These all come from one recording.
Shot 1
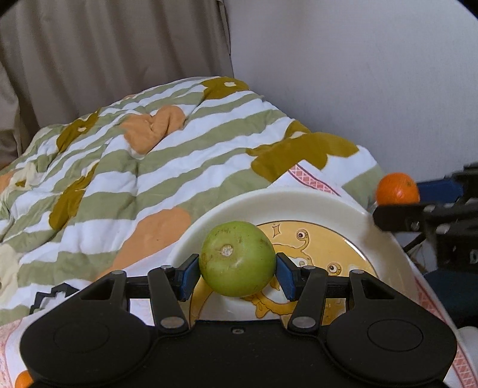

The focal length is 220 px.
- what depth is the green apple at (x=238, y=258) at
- The camera is 126 millimetres from the green apple at (x=238, y=258).
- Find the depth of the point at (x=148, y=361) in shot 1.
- Approximately 44 millimetres.
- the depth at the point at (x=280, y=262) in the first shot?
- Looks like 133 millimetres.
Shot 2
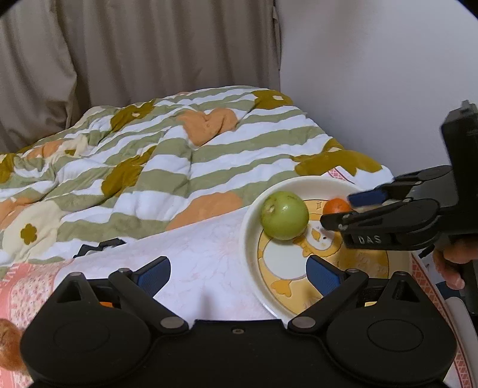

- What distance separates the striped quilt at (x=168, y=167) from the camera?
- 576 millimetres.
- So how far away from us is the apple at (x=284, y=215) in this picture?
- I'd say 225 millimetres.
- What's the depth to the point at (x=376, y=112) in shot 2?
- 631 millimetres from the camera.
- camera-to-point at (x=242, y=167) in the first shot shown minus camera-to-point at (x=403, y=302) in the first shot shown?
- 384 millimetres.
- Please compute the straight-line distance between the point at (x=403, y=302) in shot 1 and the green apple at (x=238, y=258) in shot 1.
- Somewhere around 90 millimetres.
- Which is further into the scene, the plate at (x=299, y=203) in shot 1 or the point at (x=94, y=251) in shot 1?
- Looks like the point at (x=94, y=251) in shot 1.
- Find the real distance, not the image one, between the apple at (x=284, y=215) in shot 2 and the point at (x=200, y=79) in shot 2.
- The distance is about 1219 millimetres.
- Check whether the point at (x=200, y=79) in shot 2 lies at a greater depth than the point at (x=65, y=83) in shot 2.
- yes
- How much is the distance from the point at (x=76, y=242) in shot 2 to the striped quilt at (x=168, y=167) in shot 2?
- 320 millimetres
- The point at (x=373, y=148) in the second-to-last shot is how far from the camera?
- Close to 589 millimetres.
